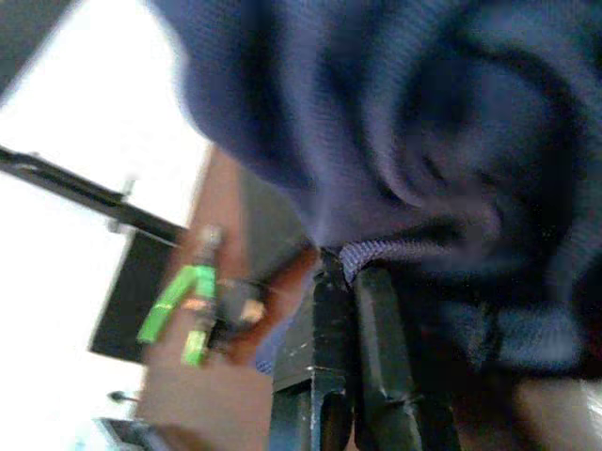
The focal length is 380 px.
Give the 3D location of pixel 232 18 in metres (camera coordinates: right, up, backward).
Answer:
(-0.012, 0.034, -0.063)

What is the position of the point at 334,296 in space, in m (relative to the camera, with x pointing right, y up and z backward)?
(0.007, -0.016, -0.082)

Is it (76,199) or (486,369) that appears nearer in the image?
(486,369)

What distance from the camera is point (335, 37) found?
61 millimetres

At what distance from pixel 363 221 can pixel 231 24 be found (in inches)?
1.87

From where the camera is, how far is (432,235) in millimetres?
85

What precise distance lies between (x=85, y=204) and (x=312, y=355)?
3.600ft

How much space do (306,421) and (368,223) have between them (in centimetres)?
4.3

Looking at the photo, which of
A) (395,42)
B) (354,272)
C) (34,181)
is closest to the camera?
(395,42)

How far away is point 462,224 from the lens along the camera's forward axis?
8.0 cm

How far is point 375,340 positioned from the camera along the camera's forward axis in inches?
2.69

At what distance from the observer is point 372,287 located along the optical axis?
7.9 centimetres

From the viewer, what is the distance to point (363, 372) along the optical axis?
0.07 meters

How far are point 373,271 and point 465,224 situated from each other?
2.2cm

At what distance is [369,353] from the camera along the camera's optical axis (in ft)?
0.22

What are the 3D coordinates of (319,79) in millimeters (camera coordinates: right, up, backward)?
(3, 25, -65)

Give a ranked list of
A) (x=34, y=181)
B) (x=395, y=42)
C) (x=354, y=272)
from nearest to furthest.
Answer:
1. (x=395, y=42)
2. (x=354, y=272)
3. (x=34, y=181)

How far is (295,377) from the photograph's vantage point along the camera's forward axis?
0.224 feet

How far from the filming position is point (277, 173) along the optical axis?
0.09m

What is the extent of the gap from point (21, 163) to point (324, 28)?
1.10 metres

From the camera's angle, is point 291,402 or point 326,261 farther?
point 326,261

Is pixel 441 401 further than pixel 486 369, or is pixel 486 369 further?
pixel 486 369

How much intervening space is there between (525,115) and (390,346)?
0.145 ft
